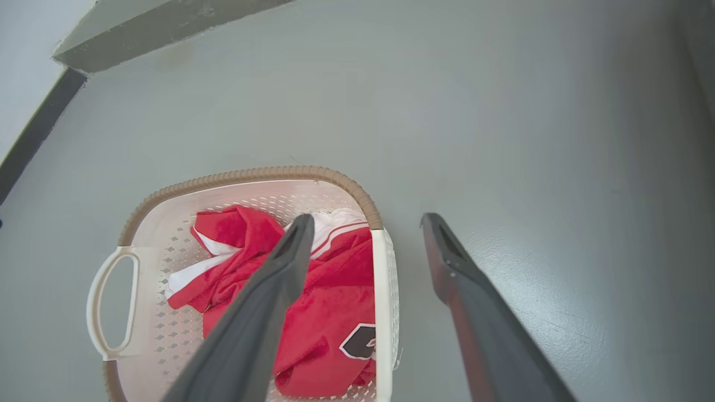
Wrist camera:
At what distance from the camera does point (413, 107) appear, in mm? Answer in a sentence.
=> Its depth is about 367 millimetres.
what is distance of point (493, 56) to the camera
Measure in mm. Tell me briefly.
=> Roughly 349 millimetres.
Of point (546, 202) and point (174, 70), which has the smaller depth? Answer in a sentence.
=> The nearer one is point (546, 202).
